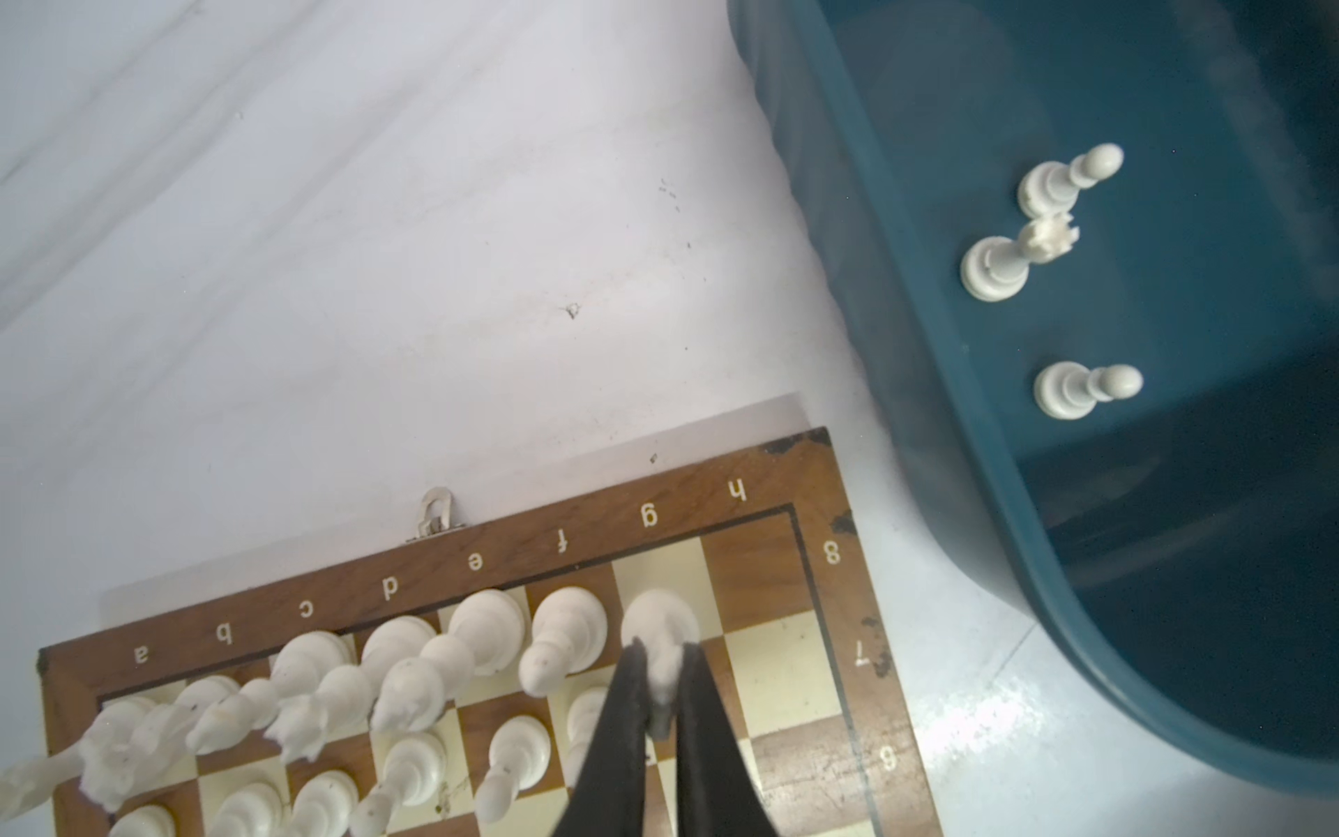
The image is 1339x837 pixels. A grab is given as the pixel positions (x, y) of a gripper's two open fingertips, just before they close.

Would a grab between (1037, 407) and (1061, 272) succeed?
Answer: No

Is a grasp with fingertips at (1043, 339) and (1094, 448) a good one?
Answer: Yes

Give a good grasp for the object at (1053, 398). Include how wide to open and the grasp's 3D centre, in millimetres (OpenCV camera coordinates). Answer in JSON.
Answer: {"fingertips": [[1010, 419], [1137, 360]], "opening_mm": 40, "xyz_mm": [119, -4, 136]}

